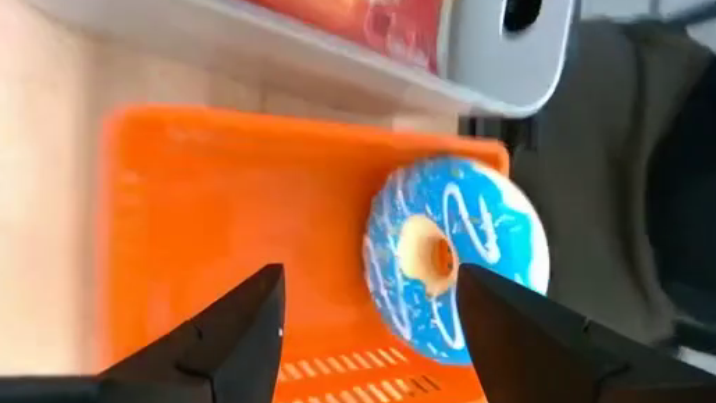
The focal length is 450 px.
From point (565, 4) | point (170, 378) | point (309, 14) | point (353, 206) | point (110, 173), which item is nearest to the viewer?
point (170, 378)

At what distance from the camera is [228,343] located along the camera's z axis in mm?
66

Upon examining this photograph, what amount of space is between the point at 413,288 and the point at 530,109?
0.259 feet

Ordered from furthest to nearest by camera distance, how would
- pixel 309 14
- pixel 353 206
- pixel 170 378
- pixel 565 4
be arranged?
1. pixel 353 206
2. pixel 565 4
3. pixel 309 14
4. pixel 170 378

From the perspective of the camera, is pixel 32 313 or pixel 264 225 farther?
pixel 264 225

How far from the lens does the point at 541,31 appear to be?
180 millimetres

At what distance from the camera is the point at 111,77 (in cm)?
16.5

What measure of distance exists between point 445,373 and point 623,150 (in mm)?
460

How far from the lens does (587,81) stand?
1.785ft

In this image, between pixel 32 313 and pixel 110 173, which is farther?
pixel 32 313

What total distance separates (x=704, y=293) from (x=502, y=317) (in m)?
0.60

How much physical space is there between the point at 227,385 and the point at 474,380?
0.16m

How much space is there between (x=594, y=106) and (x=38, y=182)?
0.56m

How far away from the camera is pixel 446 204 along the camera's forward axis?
169 millimetres

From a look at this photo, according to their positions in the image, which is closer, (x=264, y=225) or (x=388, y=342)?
(x=264, y=225)

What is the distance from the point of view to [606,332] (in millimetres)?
73

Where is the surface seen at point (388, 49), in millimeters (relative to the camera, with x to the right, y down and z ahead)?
(11, -56, 167)

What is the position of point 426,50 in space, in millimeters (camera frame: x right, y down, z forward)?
(27, -60, 181)

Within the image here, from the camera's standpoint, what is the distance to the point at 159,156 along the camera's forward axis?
0.17m

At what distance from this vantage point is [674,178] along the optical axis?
1.721ft

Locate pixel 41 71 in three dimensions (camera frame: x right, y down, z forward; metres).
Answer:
(-0.114, -0.047, 0.153)

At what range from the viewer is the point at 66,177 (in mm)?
159

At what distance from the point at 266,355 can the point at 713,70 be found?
2.078 feet
